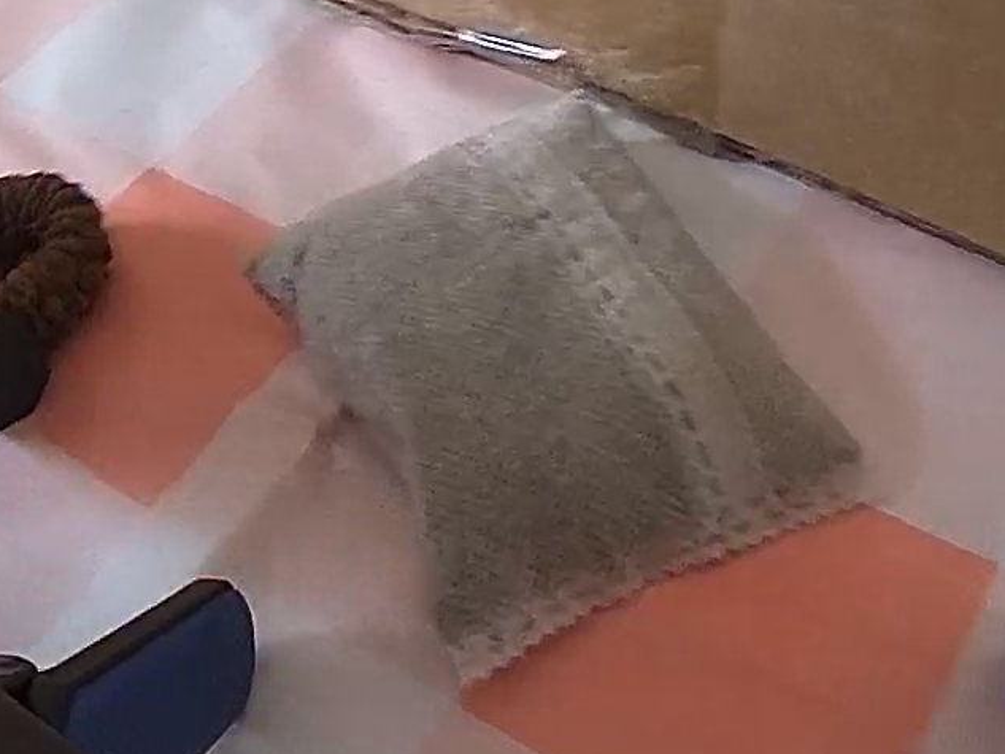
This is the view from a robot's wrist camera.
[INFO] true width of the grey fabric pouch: 0.054 m.
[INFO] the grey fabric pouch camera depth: 0.162 m.
